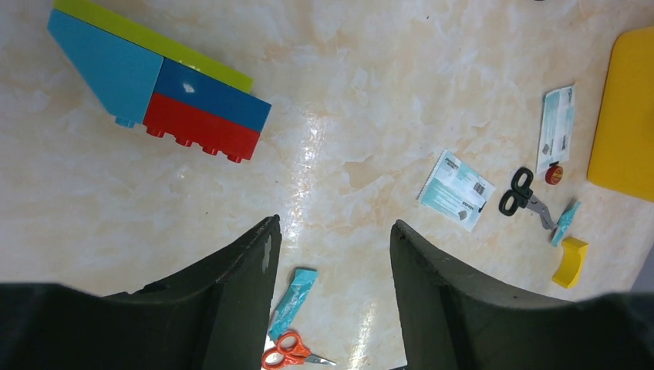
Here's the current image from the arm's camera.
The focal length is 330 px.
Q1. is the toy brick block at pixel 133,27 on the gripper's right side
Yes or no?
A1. no

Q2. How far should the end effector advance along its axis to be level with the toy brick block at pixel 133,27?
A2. Around 3.3 inches forward.

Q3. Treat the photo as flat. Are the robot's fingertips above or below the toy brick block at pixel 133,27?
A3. In the photo, the robot's fingertips are below the toy brick block at pixel 133,27.

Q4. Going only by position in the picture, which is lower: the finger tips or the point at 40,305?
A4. In the picture, the point at 40,305 appears lower than the finger tips.

